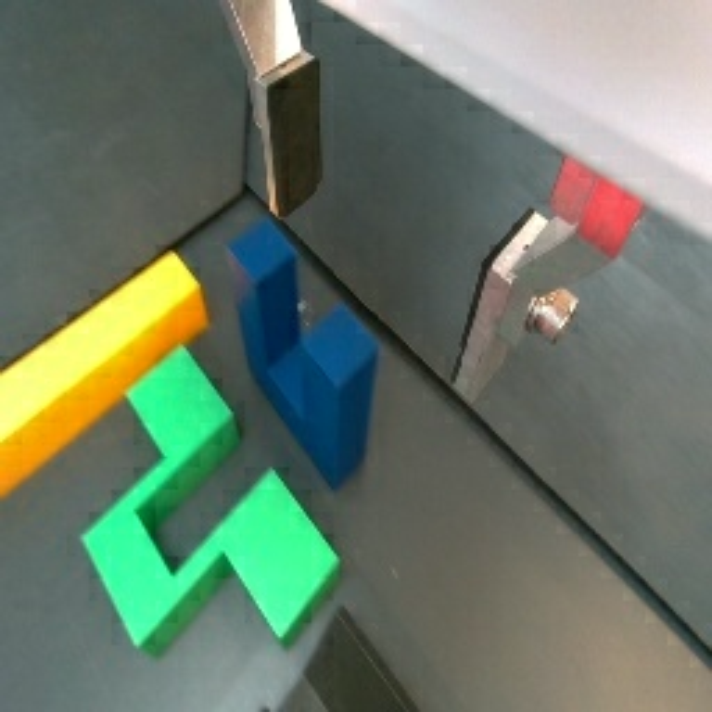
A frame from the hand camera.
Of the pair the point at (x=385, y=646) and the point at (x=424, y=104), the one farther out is the point at (x=424, y=104).
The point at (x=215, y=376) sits 33.5 cm from the camera.
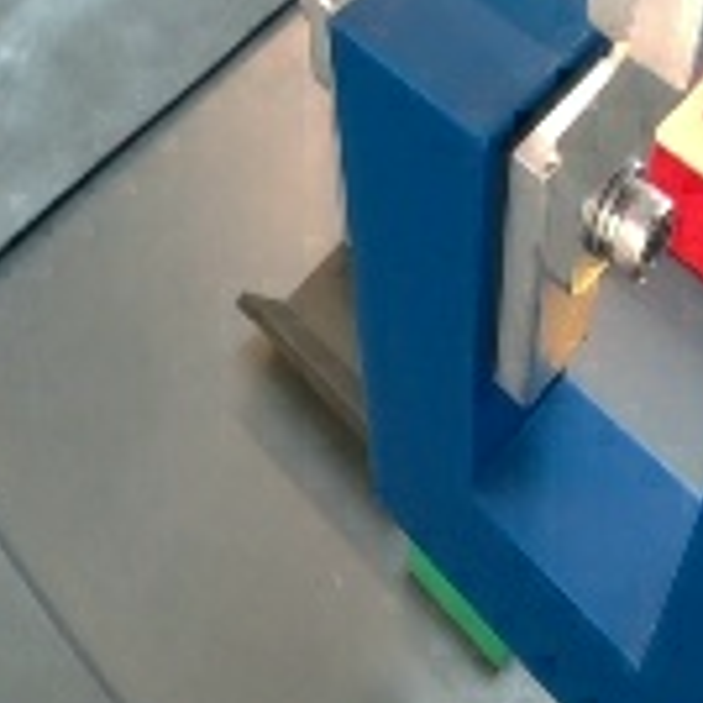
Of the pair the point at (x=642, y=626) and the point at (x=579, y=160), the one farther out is the point at (x=642, y=626).
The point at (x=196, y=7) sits 56.6 cm from the camera.
